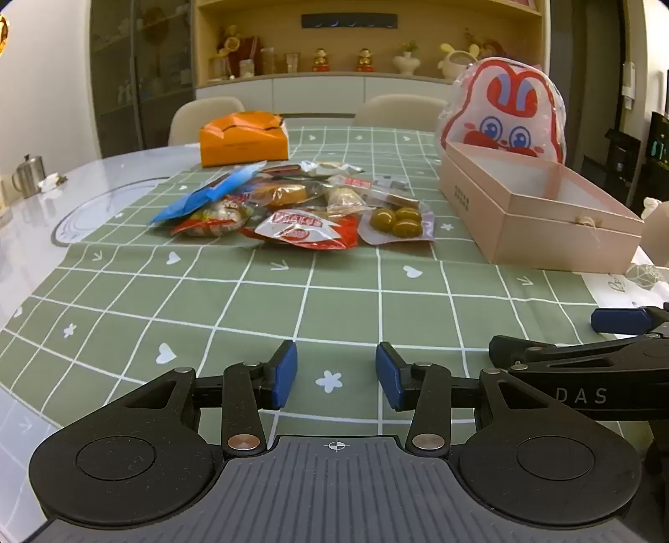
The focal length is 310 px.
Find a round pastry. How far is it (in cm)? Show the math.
Location: (405, 229)
Edge pixels: (391, 228), (422, 228)
Size in the image = 422 − 391 = 31 px
Real size ≈ 2.9 cm
Distance from the camera = focal length × real size ÷ size in the image = 310 × 2.9 ÷ 31 = 29.0 cm
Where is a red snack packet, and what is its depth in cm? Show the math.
Location: (296, 227)
Edge pixels: (260, 223), (357, 235)
Size in the image = √((357 − 260)² + (235 − 223)²) = 98 px
Real size ≈ 8.1 cm
Distance from the camera = focal length × real size ÷ size in the image = 310 × 8.1 ÷ 98 = 25.6 cm
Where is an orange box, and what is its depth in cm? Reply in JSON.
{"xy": [245, 136], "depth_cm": 47.0}
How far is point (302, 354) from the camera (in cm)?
16.9
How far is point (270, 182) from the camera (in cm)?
32.2
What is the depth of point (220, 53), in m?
1.258
